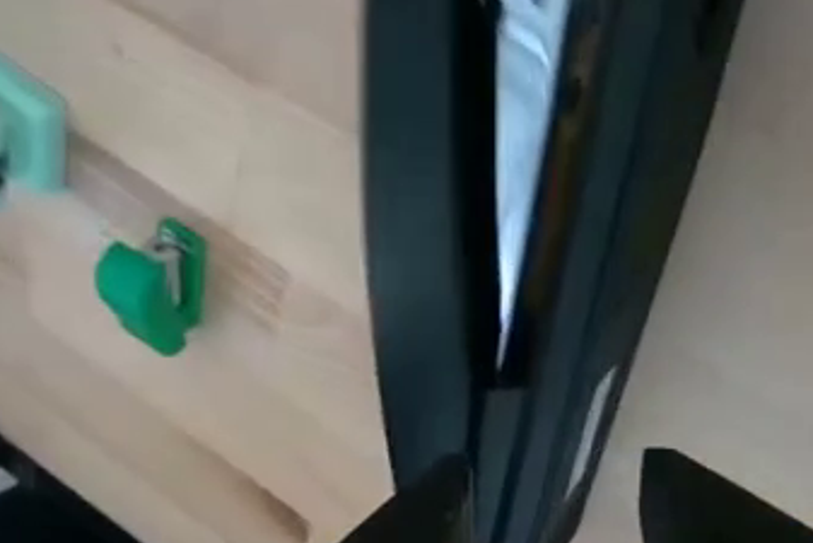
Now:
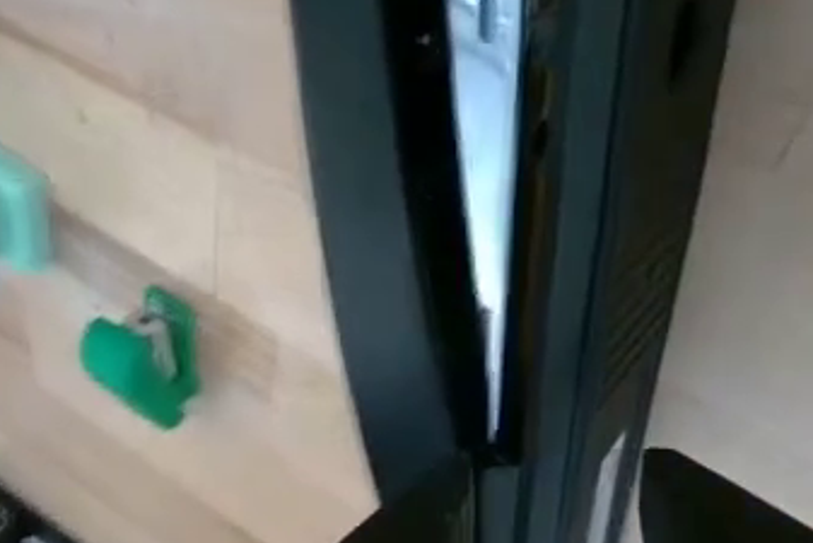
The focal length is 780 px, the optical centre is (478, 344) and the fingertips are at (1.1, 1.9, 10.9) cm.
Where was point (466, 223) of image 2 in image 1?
[496, 171]
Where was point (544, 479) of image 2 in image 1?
[543, 412]
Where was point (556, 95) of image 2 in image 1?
[597, 60]
